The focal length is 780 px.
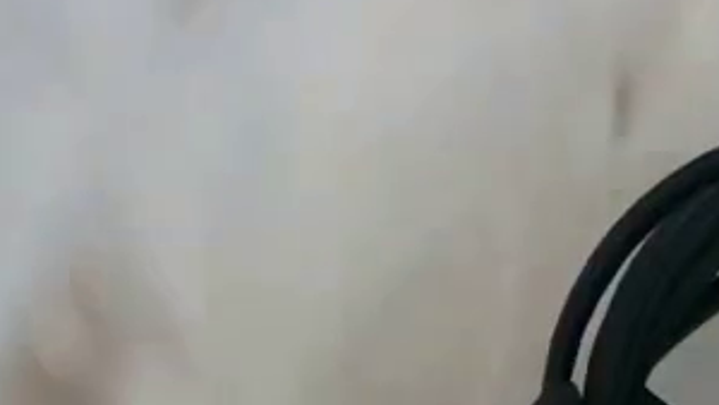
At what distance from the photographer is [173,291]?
15.5cm

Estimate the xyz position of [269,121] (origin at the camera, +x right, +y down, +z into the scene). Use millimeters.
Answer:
(-16, -15, 154)

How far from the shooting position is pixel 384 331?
0.491ft

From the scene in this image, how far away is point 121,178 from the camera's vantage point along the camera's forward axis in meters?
0.157

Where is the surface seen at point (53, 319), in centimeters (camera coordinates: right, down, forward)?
(-5.7, 2.3, 15.7)

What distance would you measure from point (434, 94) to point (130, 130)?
5.8cm

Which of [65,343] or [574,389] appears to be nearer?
[574,389]

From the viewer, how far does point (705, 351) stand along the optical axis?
141mm

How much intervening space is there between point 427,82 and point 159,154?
0.052m

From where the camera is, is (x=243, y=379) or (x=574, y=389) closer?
(x=574, y=389)

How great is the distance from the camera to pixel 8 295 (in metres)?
0.159

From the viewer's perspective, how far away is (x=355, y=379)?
0.491ft

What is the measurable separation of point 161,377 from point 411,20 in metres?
0.083

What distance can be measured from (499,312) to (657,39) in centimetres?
6.1

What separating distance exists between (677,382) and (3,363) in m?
0.129

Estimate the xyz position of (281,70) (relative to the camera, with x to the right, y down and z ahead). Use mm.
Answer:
(-14, -24, 155)

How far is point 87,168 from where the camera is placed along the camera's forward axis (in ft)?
0.519

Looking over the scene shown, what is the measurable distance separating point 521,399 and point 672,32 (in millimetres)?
77

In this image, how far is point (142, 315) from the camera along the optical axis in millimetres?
155

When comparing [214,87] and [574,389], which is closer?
[574,389]

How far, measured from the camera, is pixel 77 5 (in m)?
0.160
